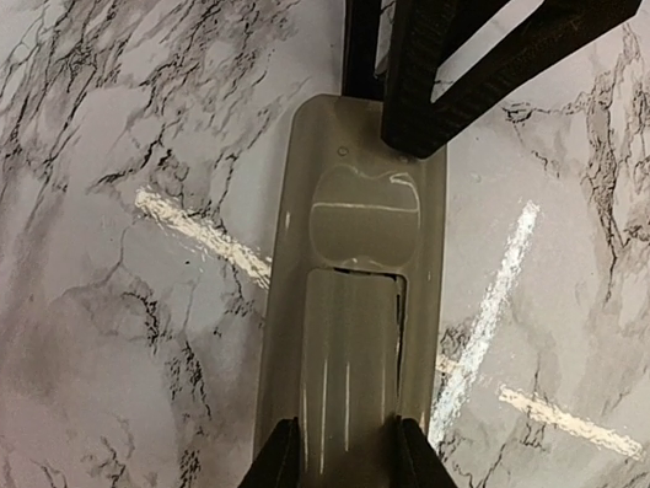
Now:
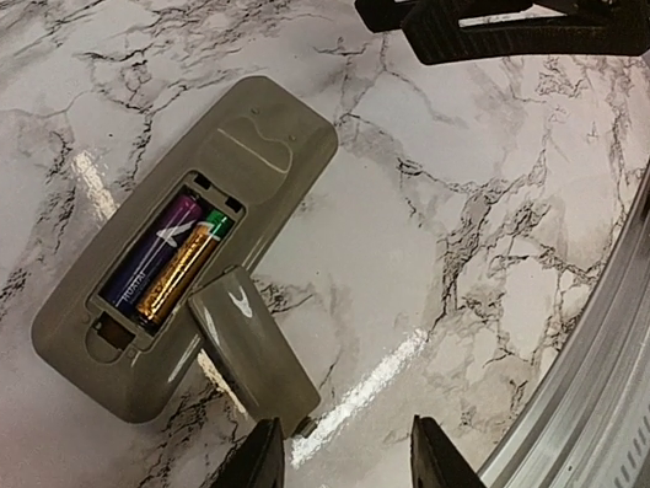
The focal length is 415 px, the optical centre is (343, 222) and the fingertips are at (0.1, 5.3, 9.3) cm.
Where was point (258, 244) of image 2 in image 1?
[433, 307]
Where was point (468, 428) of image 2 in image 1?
out of view
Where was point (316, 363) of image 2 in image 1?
[521, 380]
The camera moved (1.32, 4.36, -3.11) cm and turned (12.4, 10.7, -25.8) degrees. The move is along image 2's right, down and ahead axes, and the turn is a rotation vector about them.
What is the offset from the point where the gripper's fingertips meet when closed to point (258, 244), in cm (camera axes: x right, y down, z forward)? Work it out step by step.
In image 1: (433, 307)
Lens distortion: small
With the camera's turn undone = (433, 307) rotated by (-12.4, -10.7, 25.8) degrees = (291, 418)
Shift in y = 418 - 244 = 174 px
Pixels from centre = 418 - 222 = 196 px
Depth = (focal length * move down - pixels from centre * move ahead) / shift = (415 * 4.36 - 196 * (-3.11)) / 174 = (1809.4 - (-609.56)) / 174 = 2418.96 / 174 = 13.9 cm
Right of the camera = (x - centre x) * depth / focal length = (258 - 343) * 13.9 / 415 = -2.8 cm
Down from the camera = (y - centre y) * depth / focal length = (244 - 222) * 13.9 / 415 = 0.7 cm
Offset = (right, down, depth) - fingertips = (-2.8, 0.7, 13.9) - (0.1, 5.3, 9.3) = (-2.9, -4.6, 4.6) cm
Is that point where the fingertips would close? no
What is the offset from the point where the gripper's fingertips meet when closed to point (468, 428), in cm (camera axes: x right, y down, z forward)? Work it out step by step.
In image 1: out of view, so can't triangulate
Estimated depth ≈ 16.2 cm
Right of the camera ≈ 5.5 cm
Down from the camera ≈ 9.0 cm
Offset = (right, down, depth) - fingertips = (5.5, 9.0, 16.2) - (0.1, 5.3, 9.3) = (5.4, 3.7, 6.9) cm
Is that point where the fingertips would close? no
